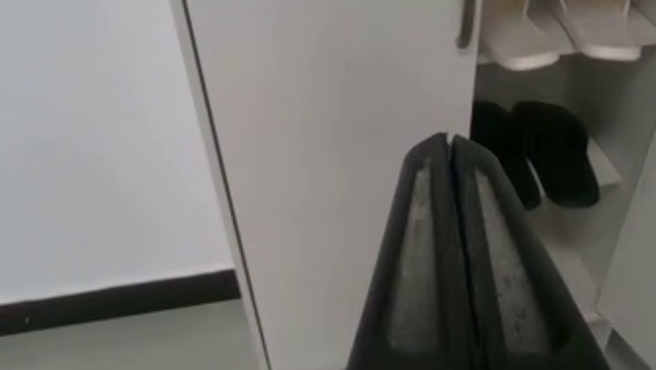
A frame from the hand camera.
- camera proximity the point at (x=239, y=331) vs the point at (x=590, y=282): the point at (x=590, y=282)
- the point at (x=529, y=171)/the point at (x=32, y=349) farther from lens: the point at (x=32, y=349)
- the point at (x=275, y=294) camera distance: 84.1 cm
